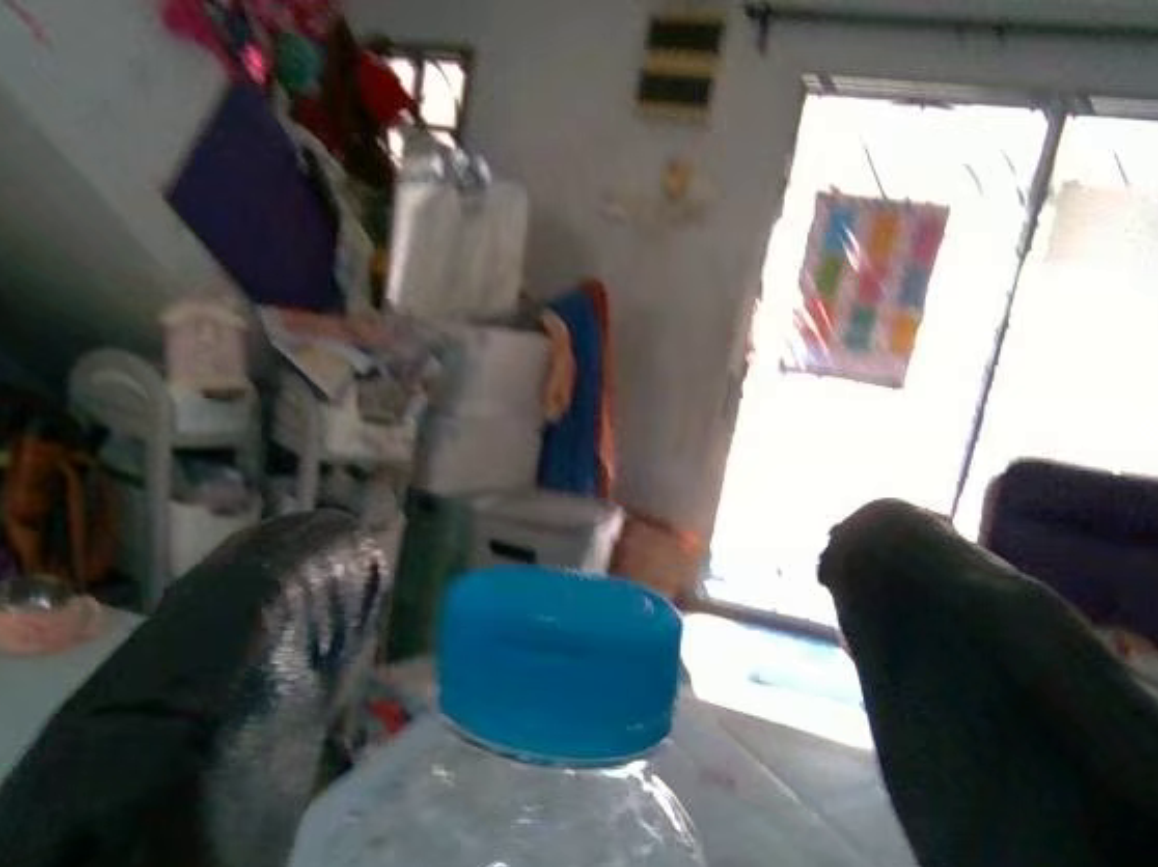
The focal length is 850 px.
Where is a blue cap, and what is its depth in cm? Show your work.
Position in the image: (557, 658)
Edges: (544, 759), (570, 574)
Apparent span = √((570 − 544)² + (759 − 574)²) = 187 px
Physical span ≈ 2.2 cm
Depth = focal length × physical span ÷ apparent span = 850 × 2.2 ÷ 187 = 10.0 cm
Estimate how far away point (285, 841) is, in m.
0.071
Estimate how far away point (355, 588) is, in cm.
8.8
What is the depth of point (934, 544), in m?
0.084
